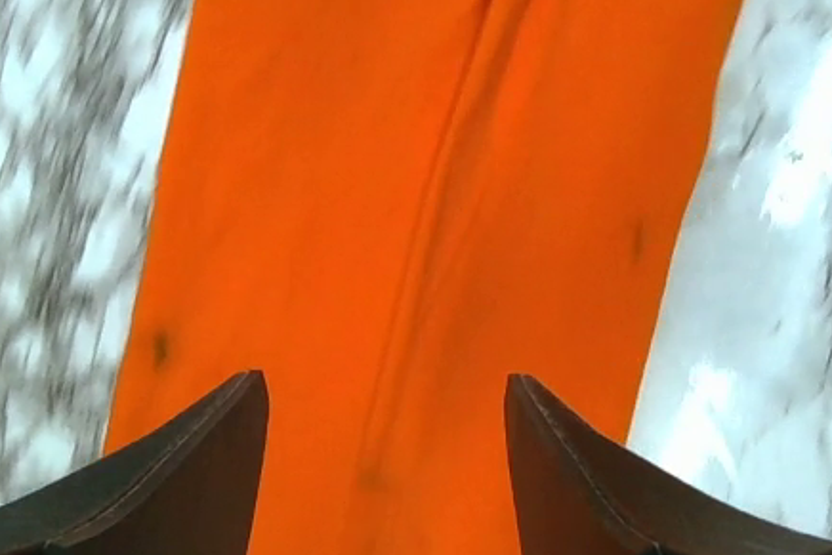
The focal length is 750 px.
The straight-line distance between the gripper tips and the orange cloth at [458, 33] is 176 millimetres.
